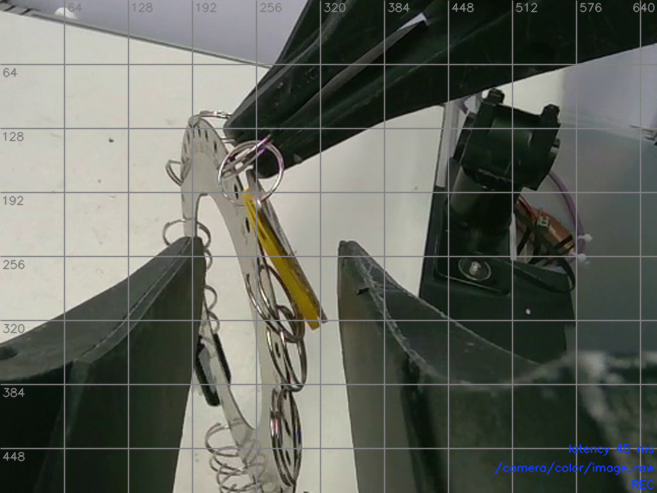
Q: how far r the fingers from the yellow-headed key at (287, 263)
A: 7 millimetres
